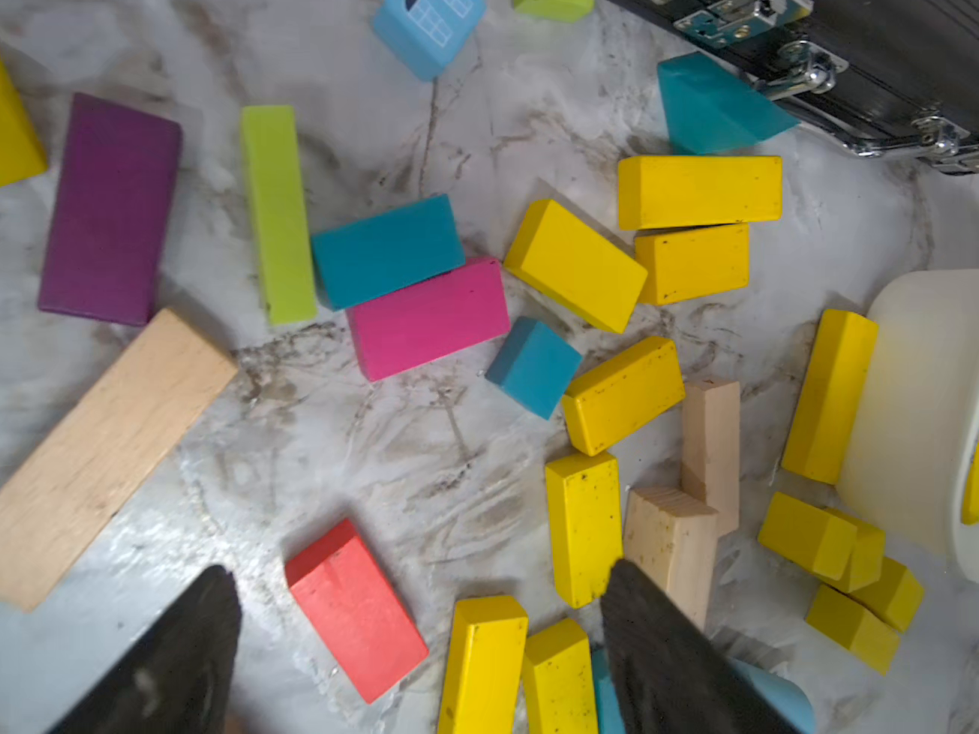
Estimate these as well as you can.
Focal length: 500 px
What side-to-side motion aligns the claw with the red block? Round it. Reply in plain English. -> Roughly 1 inch left for the red block.
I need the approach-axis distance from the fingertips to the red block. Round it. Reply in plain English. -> 2 inches ahead.
